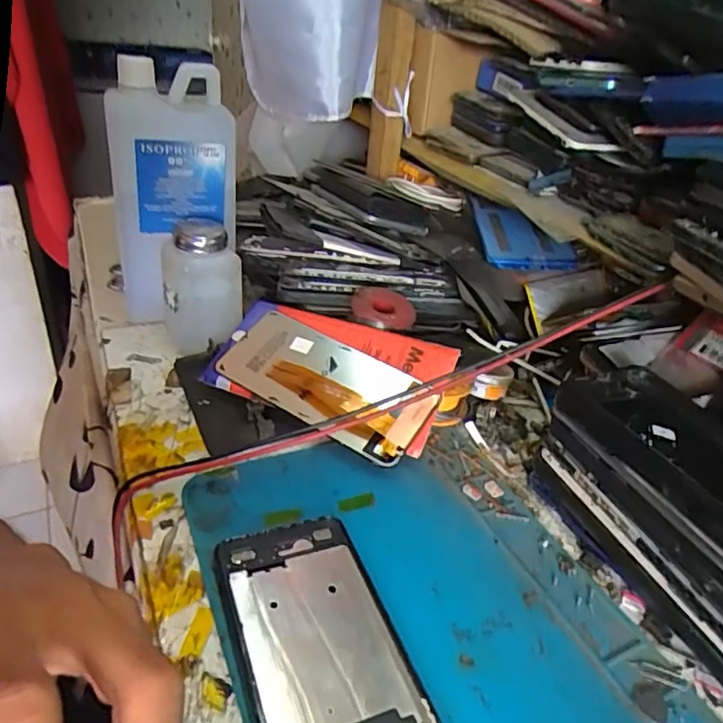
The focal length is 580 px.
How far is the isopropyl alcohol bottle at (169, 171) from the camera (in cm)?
48.9
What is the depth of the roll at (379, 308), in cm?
47.2
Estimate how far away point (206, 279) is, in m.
0.450
